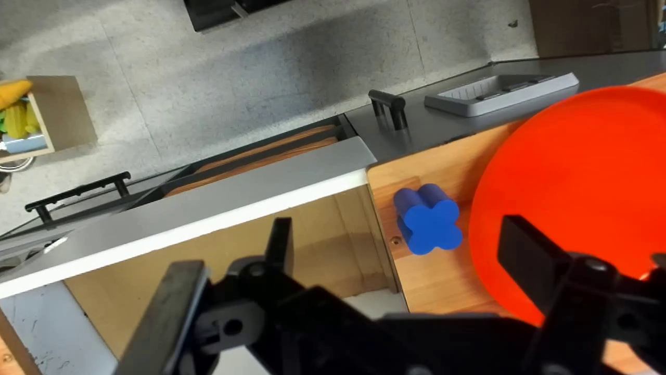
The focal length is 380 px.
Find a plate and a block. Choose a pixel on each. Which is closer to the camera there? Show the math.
Plate: pixel (588, 172), depth ≈ 29.7 cm
Block: pixel (432, 224), depth ≈ 26.2 cm
Depths: 26.2 < 29.7
Closer: block
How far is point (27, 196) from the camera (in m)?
0.923
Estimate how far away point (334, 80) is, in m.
0.865
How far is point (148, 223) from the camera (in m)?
0.387
